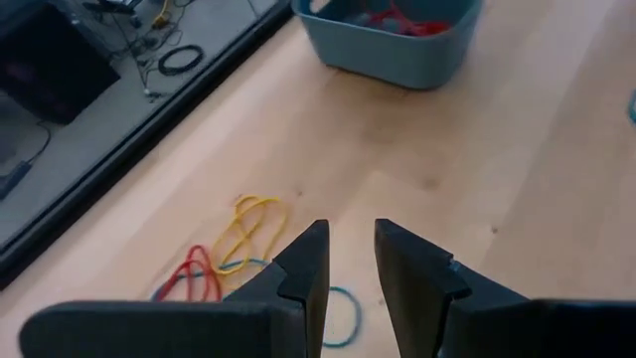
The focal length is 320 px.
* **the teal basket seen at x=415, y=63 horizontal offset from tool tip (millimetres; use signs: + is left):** -64
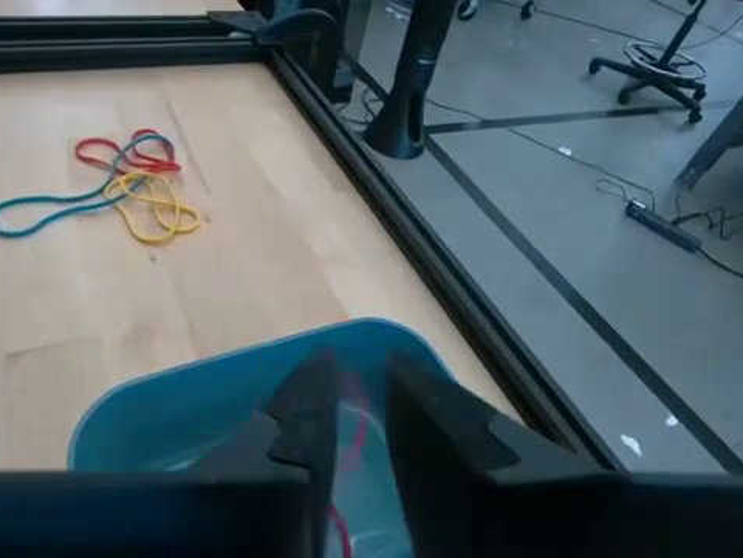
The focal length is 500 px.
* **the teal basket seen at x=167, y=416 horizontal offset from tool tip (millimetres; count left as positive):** +73
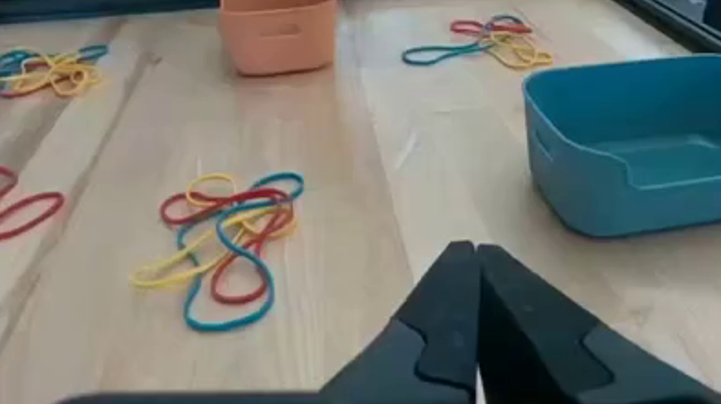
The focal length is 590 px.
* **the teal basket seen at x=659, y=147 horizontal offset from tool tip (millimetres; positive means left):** -146
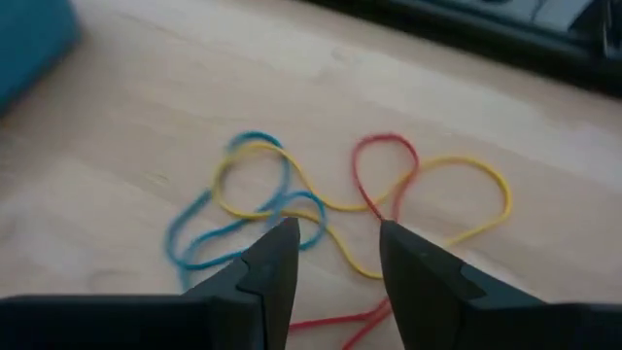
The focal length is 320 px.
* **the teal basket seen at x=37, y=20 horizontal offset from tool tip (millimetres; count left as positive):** +153
